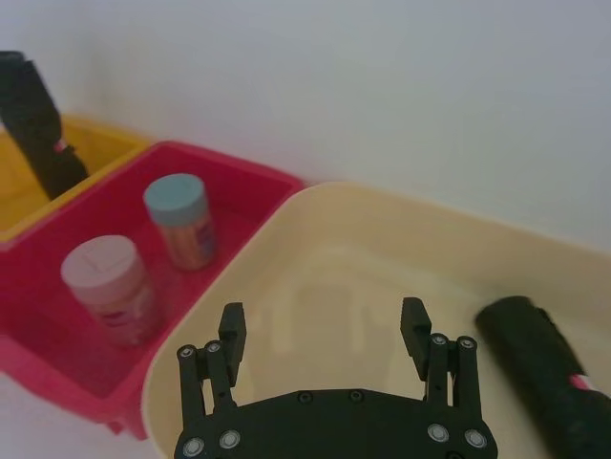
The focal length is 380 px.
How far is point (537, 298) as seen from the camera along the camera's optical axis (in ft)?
1.046

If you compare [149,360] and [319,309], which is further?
[319,309]

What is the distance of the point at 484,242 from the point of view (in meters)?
0.315

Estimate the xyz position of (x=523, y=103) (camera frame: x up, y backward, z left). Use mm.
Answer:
(83, -245, -143)

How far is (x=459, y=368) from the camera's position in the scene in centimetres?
13.7

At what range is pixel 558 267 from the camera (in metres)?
0.297

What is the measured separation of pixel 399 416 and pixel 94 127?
1.515 ft

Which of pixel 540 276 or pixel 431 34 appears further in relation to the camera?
pixel 540 276

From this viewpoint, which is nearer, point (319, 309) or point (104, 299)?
point (104, 299)

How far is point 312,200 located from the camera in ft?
1.132

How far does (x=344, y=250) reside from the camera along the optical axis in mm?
369

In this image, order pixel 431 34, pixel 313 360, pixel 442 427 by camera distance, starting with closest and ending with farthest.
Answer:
pixel 442 427 → pixel 431 34 → pixel 313 360

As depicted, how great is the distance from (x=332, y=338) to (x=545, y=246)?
0.185m

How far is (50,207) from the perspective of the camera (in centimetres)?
32.9

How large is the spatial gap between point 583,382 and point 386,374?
12.9cm

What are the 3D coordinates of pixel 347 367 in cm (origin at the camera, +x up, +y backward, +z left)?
(-10.8, -29.3, -3.2)

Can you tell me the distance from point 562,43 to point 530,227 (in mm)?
137

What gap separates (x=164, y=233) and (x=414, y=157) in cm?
22.0

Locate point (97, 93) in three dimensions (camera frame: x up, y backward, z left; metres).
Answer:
(0.158, -0.430, 0.242)

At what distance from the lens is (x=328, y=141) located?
33.9 cm

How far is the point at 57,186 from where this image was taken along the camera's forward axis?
0.398 m

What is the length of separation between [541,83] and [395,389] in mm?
231

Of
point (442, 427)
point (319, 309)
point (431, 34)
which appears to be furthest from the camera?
point (319, 309)
